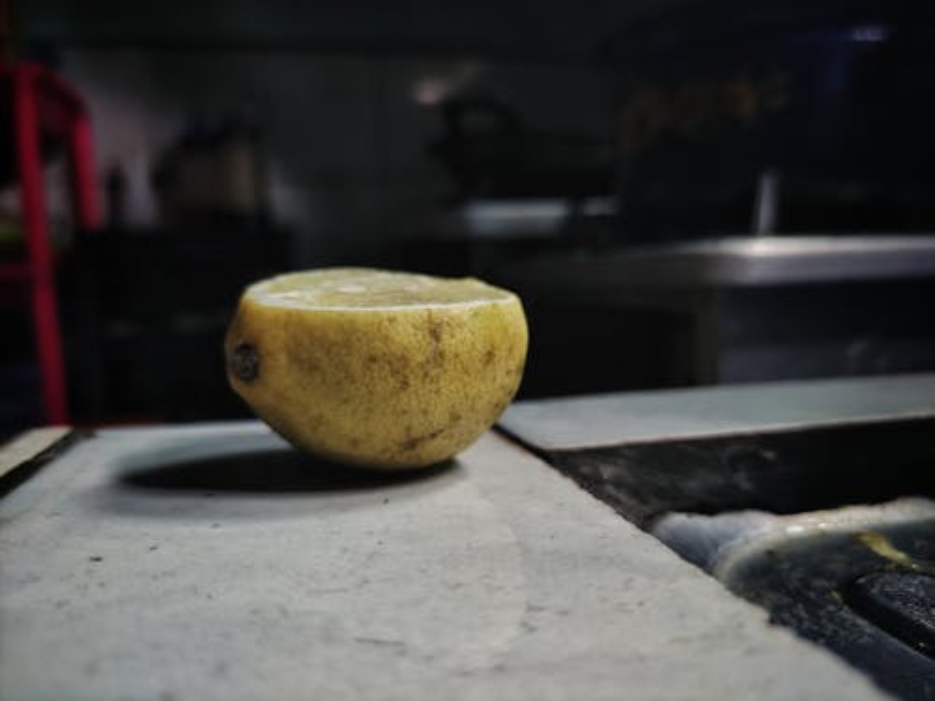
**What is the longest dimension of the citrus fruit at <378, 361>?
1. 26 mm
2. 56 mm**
2. 56 mm

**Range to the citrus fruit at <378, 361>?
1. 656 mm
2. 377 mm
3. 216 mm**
3. 216 mm

